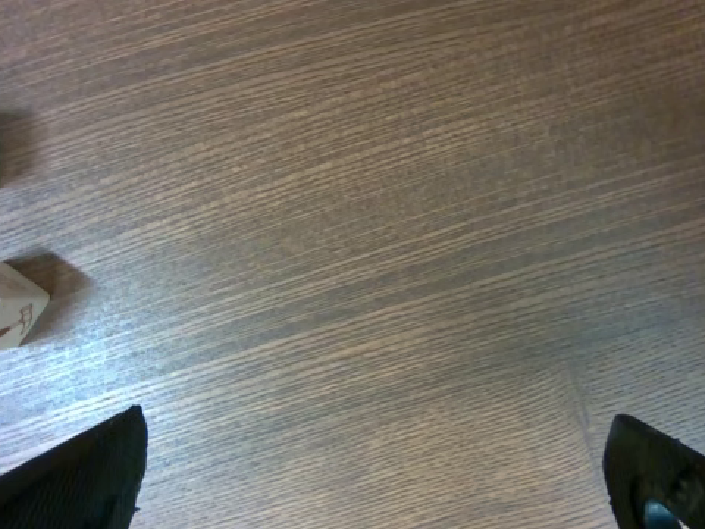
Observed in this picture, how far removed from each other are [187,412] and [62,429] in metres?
0.057

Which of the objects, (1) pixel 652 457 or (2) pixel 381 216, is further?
(2) pixel 381 216

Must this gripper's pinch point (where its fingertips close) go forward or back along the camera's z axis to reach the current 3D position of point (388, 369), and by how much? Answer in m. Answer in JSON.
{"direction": "forward", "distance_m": 0.115}

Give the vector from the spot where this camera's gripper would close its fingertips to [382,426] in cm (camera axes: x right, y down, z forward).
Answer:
(0.9, 3.7, 11.4)

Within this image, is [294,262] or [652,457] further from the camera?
[294,262]

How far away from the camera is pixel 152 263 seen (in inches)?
8.68

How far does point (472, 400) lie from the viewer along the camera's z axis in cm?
20.7

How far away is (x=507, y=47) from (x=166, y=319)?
20.0 cm

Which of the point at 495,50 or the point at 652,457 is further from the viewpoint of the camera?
the point at 495,50

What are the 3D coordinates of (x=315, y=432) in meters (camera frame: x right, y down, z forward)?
(-0.016, 0.074, 0.210)

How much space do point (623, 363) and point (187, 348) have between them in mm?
194

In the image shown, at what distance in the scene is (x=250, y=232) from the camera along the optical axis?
21.8cm

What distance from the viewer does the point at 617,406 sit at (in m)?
0.202

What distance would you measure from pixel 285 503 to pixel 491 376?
10.6 cm

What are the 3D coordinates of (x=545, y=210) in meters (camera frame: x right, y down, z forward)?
(0.087, -0.024, 0.210)

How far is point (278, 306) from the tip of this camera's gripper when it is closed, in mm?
127

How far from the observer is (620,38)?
0.700ft

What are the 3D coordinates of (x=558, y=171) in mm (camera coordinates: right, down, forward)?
(94, -42, 211)

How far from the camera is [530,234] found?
8.27 inches

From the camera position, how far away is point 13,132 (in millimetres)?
229

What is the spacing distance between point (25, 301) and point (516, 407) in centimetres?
21.6

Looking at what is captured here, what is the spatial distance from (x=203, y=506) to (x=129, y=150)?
164mm

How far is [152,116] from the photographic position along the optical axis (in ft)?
0.739

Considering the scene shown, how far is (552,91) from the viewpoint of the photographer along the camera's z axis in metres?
0.214

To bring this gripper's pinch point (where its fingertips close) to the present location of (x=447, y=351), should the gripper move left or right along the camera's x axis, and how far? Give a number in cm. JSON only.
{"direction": "right", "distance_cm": 3.7}
